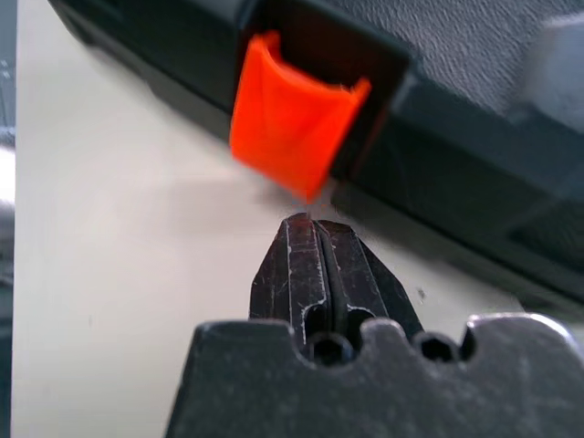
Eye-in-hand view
**Question:** Estimate the camera's range to pixel <565, 254>. Answer in cm. Use a full sentence.
**Answer:** From where the picture was taken, pixel <565, 254> is about 8.2 cm away.

**Question:** Estimate the camera's range to the orange latch seen at <292, 129>. Answer in cm. Use a full sentence.
**Answer:** From where the picture was taken, the orange latch seen at <292, 129> is about 8.5 cm away.

**Question:** Estimate the camera's range to pixel <342, 379>. Answer in cm. Use a full sentence.
**Answer:** From where the picture was taken, pixel <342, 379> is about 4.3 cm away.

**Question:** Estimate the camera's range to pixel <502, 161>. Answer in cm. Use a full sentence.
**Answer:** From where the picture was taken, pixel <502, 161> is about 7.1 cm away.

**Question:** Estimate the camera's range to pixel <563, 254>. Answer in cm. Use a full sentence.
**Answer:** From where the picture was taken, pixel <563, 254> is about 8.2 cm away.

**Question:** Estimate the camera's range to pixel <24, 188>. Answer in cm. Use a full sentence.
**Answer:** From where the picture was taken, pixel <24, 188> is about 11.6 cm away.

